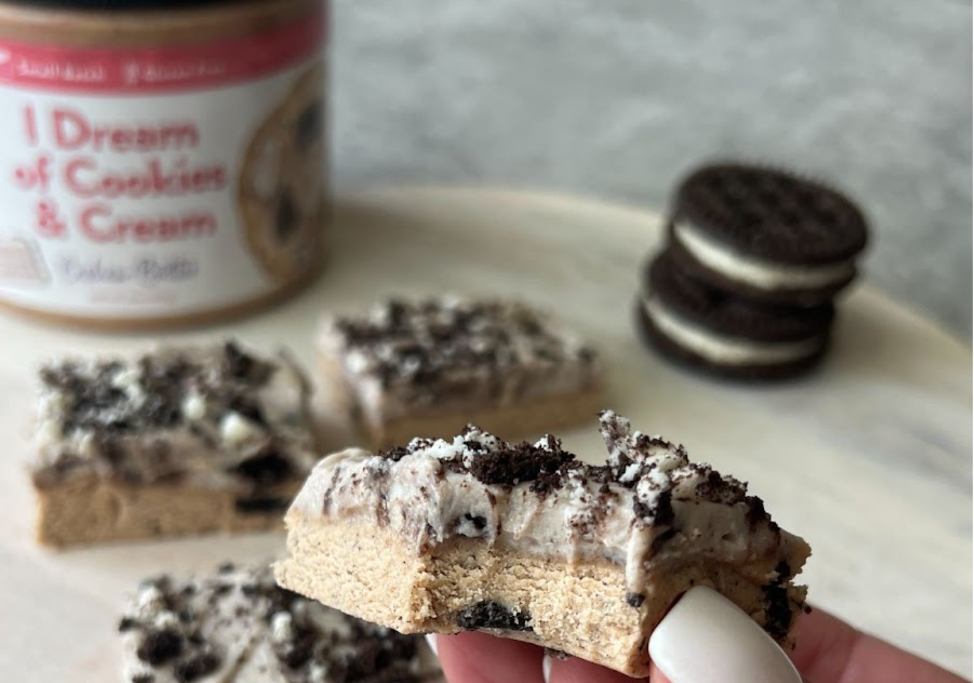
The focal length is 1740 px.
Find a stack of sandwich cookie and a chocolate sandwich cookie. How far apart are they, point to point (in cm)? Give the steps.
Stack of sandwich cookie: pixel (750, 271), depth ≈ 36.0 cm
Chocolate sandwich cookie: pixel (727, 326), depth ≈ 36.6 cm
Offset in the image plane ≈ 1.2 cm
Depth offset = 36.6 − 36.0 = 0.6 cm
Total distance = √(offset in the image plane² + depth offset²) = √(1.2² + 0.6²) = 1.3 cm
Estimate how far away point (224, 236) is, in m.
0.37
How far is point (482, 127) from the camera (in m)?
0.48
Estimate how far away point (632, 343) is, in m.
0.39
